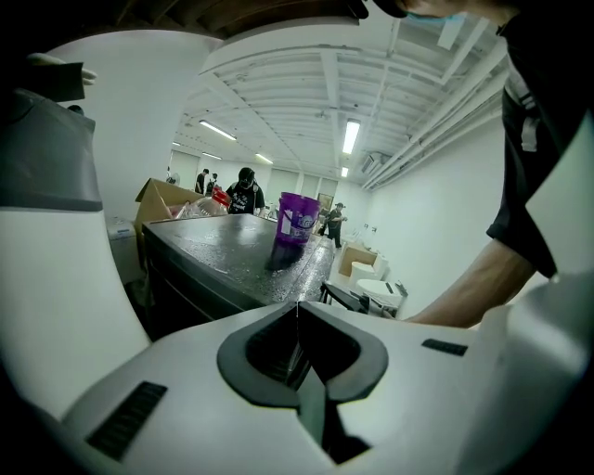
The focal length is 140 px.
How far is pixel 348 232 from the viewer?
4.55 metres

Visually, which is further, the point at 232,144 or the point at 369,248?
the point at 232,144

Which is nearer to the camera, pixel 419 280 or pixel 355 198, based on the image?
pixel 419 280

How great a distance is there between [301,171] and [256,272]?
4.79m

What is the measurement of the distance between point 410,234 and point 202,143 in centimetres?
665.0

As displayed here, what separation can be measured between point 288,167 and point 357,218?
292.4 cm

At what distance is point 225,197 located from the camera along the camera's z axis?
2.608 ft

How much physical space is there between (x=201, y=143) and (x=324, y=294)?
6.29m

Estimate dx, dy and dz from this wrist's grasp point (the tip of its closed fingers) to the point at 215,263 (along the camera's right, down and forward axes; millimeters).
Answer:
(-164, 1, 141)

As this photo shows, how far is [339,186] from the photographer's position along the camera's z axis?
4.34 metres

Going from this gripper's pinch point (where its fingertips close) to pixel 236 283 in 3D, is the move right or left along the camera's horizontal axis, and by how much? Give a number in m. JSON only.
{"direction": "left", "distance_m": 0.106}

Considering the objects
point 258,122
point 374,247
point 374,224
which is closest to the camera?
point 258,122

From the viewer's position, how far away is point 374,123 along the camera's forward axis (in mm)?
1777

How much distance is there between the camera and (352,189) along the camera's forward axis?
14.158 feet

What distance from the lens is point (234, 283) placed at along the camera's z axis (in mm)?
214

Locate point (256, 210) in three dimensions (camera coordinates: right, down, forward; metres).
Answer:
(-0.491, -0.330, 1.714)

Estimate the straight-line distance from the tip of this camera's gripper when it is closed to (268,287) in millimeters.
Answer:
136

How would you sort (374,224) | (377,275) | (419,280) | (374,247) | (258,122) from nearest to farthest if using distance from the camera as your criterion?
1. (419,280)
2. (377,275)
3. (258,122)
4. (374,247)
5. (374,224)

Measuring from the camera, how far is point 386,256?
2536mm

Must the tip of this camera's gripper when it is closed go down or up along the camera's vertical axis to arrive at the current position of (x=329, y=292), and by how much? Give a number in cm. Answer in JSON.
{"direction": "down", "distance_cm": 6.0}

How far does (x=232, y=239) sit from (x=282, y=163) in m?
4.79

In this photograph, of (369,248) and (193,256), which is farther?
(369,248)

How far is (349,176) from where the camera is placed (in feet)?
13.90

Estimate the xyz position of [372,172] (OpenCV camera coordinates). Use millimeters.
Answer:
(2203, -1843, 3521)

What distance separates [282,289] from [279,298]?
0.02 m

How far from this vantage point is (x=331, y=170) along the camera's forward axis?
4283 millimetres

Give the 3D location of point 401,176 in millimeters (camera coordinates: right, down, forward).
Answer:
(2465, -1392, 2675)
